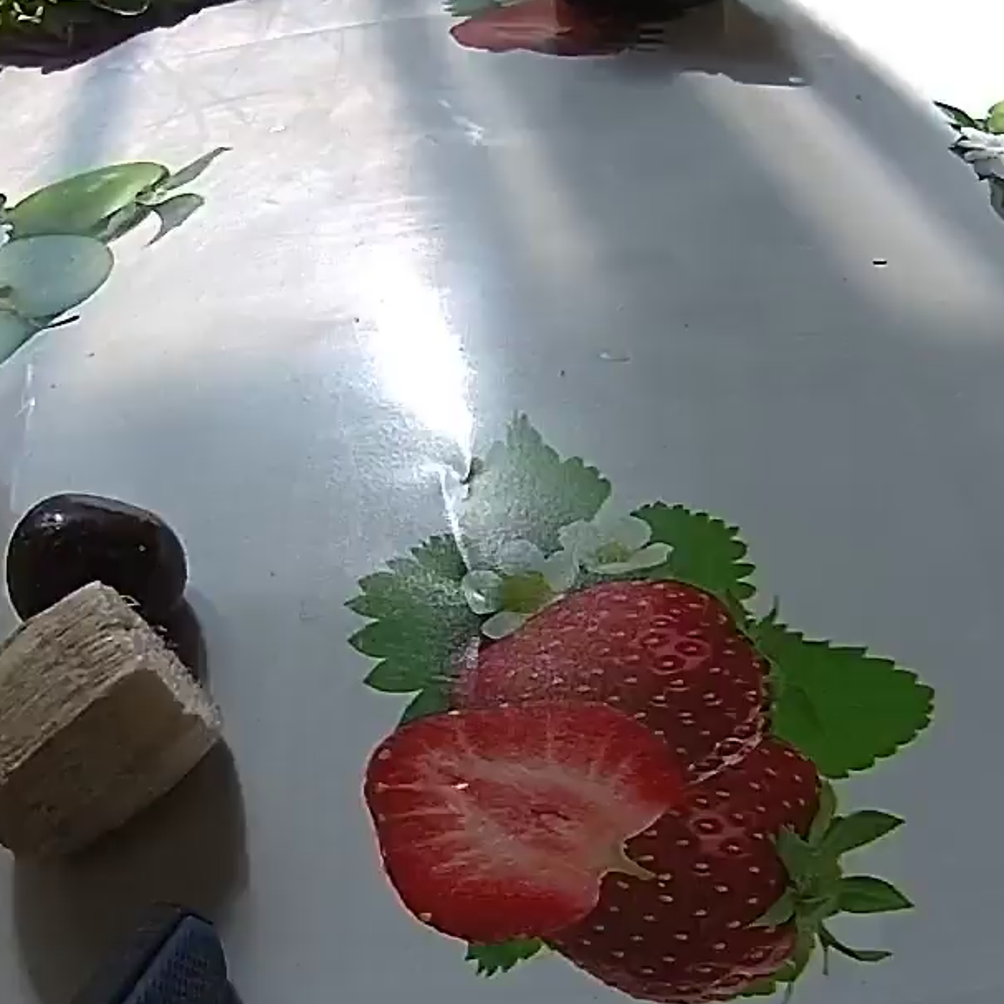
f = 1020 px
required jaw opening for the printed strawberry at 502,817 (millimetres) ... 39
the printed strawberry at 502,817 depth value (millimetres) ... 123
